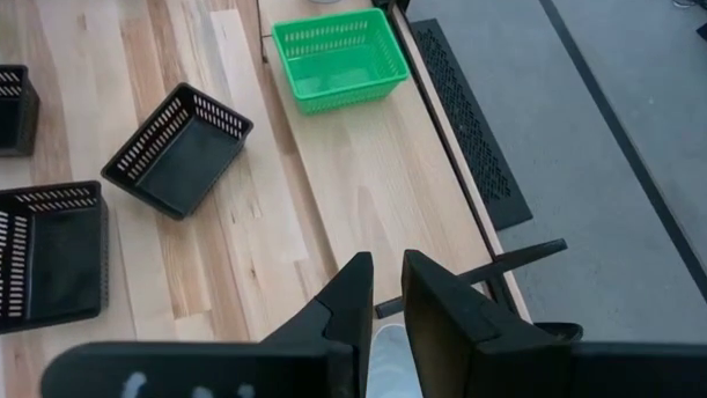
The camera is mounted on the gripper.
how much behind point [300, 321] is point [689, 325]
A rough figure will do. 1.4 meters
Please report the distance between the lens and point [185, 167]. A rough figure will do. 0.5 meters
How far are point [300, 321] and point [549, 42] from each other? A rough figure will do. 2.2 meters
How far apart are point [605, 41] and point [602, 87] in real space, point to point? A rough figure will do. 0.3 meters
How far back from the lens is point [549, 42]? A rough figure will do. 1.9 meters
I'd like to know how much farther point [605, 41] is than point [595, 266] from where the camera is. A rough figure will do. 0.5 meters
